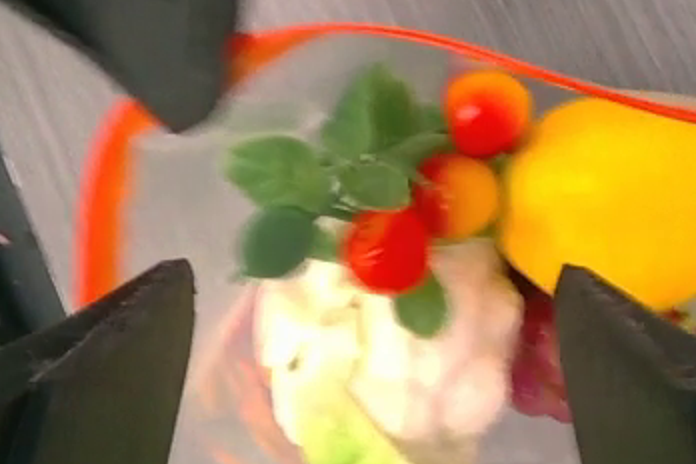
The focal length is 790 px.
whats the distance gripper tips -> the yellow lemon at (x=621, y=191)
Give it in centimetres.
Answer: about 10.2 cm
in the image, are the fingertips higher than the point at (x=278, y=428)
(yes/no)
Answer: yes
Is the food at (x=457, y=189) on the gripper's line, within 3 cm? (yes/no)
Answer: no
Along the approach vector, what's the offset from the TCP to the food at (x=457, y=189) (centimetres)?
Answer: about 5.8 cm
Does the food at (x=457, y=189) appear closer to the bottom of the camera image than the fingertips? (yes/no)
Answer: no
